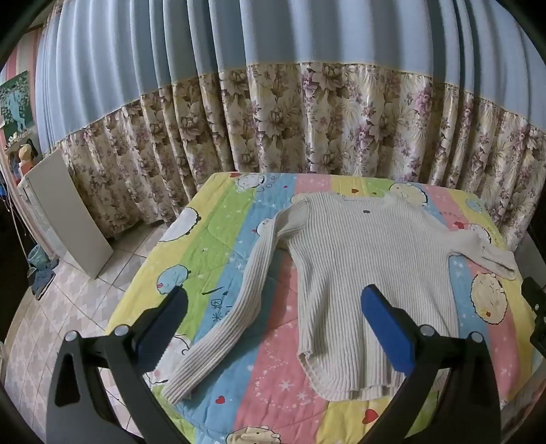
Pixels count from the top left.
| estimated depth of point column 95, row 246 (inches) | 44.1 |
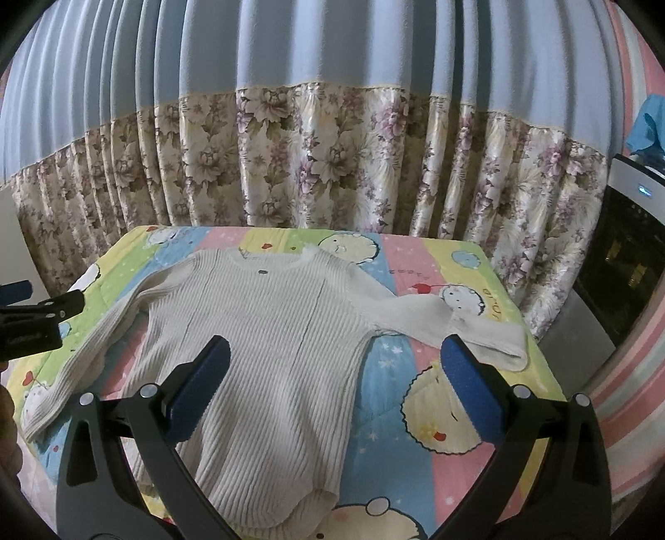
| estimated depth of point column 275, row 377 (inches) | 11.7 |
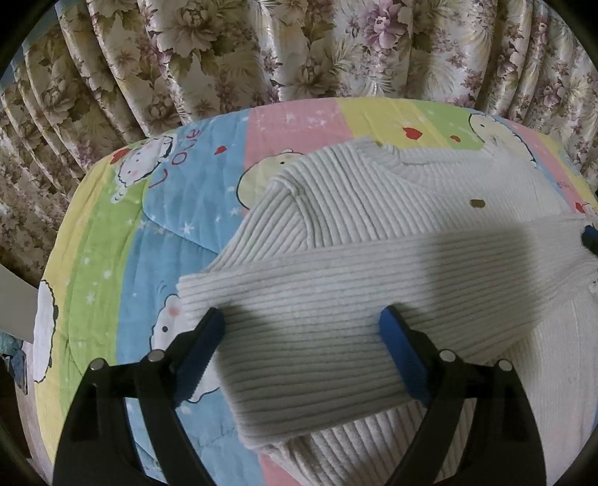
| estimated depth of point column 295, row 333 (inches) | 4.2 |
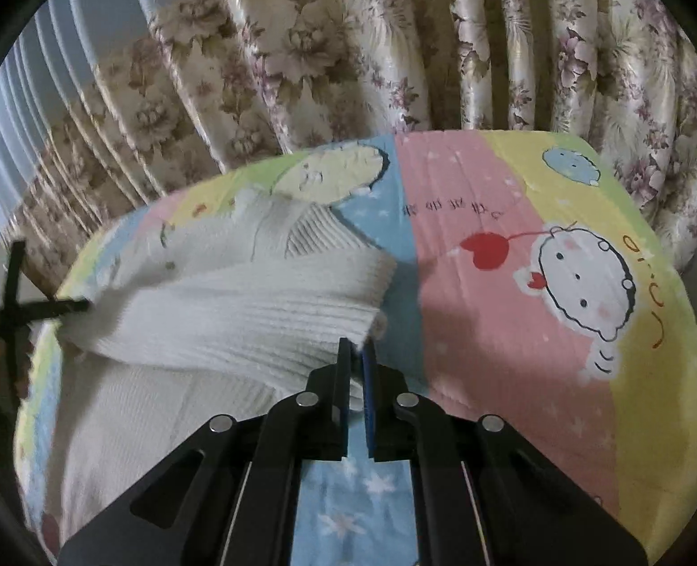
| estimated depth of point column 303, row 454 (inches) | 2.5 |
